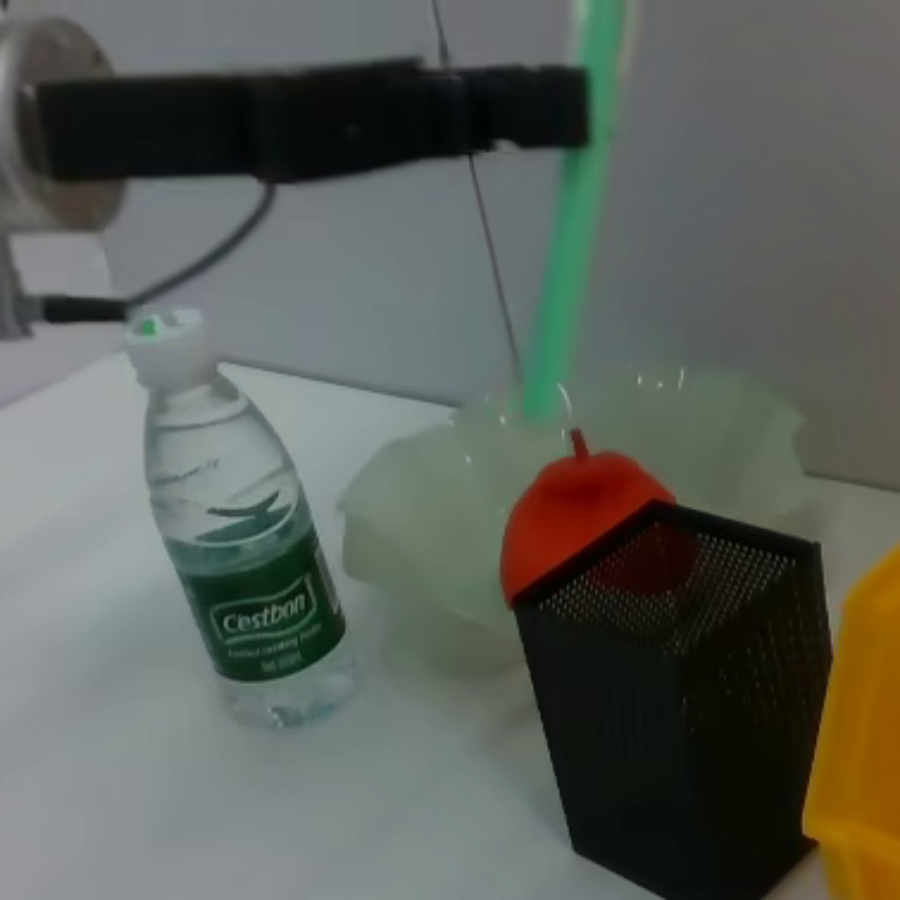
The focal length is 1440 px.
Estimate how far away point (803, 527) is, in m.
0.675
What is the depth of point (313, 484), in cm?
82.7
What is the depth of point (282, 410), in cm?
93.3
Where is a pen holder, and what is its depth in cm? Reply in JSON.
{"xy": [682, 715], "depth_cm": 42.5}
